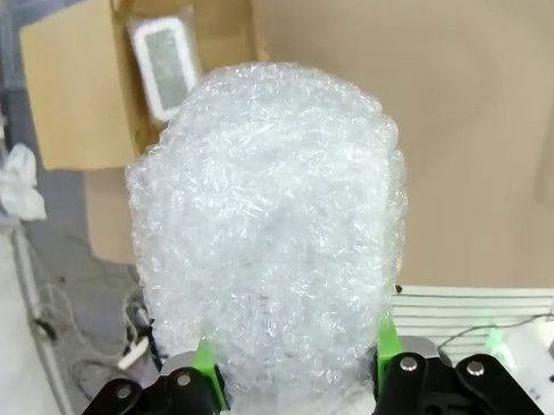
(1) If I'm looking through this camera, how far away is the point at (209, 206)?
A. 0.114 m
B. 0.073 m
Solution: A
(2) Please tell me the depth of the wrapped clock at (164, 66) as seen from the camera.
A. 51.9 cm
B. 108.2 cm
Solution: A
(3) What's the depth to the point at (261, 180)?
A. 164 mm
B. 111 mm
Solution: B
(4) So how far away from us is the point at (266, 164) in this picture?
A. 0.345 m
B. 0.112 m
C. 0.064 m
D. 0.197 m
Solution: B
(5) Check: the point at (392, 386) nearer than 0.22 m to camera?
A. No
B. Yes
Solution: B
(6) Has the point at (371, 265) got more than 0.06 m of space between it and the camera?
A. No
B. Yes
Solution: B
